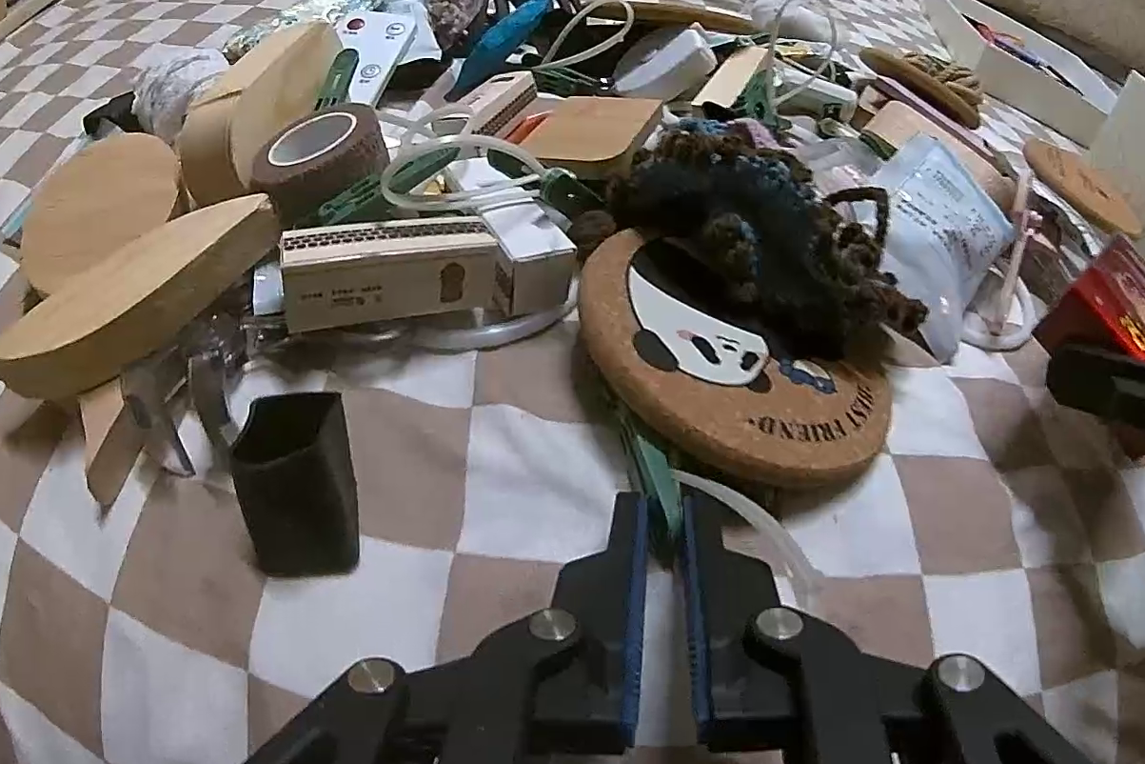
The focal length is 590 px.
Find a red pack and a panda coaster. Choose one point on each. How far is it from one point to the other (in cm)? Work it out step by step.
Red pack: pixel (1122, 308), depth ≈ 13.8 cm
Panda coaster: pixel (689, 359), depth ≈ 14.1 cm
Gap in the image plane ≈ 13.7 cm
Depth gap = 14.1 - 13.8 = 0.3 cm
Distance = sqrt(gap in the image plane^2 + depth gap^2) = sqrt(13.7^2 + 0.3^2) = 13.7 cm
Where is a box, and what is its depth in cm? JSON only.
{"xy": [1075, 114], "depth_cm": 45.0}
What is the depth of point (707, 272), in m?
0.169
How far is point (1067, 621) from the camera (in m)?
0.131
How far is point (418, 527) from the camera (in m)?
0.115
